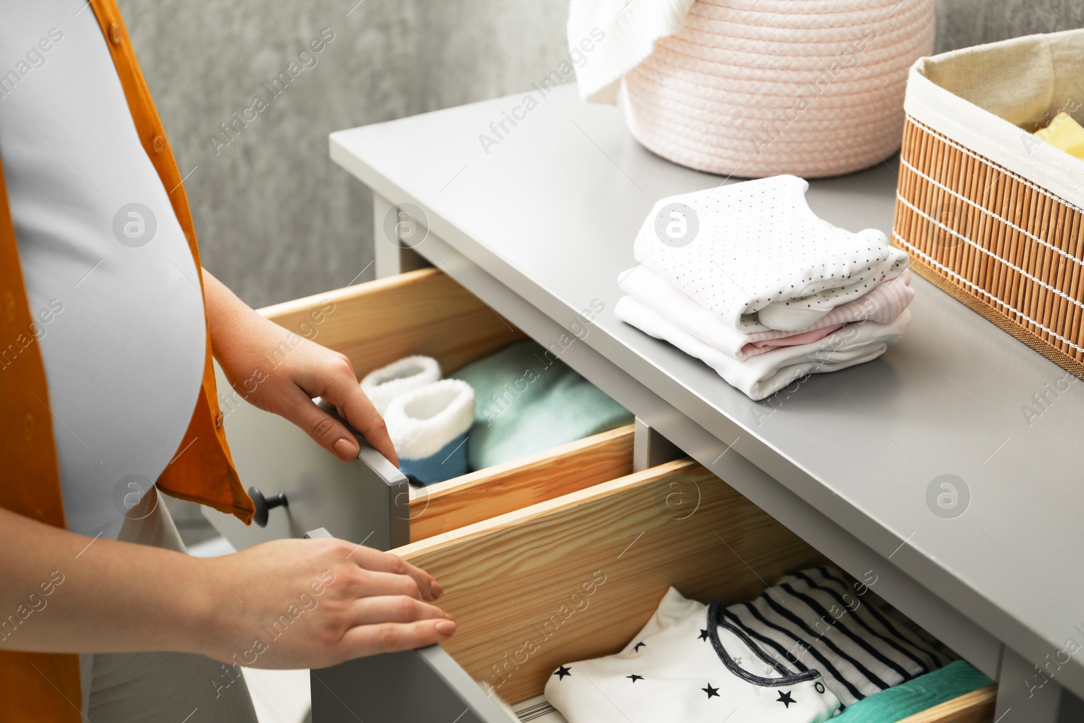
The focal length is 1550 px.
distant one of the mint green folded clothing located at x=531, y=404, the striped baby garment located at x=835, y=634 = the mint green folded clothing
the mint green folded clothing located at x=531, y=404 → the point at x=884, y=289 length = 16.1 in
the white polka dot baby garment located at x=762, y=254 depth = 41.3 in
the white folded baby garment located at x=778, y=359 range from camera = 40.2 in
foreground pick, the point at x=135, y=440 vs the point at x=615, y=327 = the point at x=135, y=440
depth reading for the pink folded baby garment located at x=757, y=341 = 40.3 in
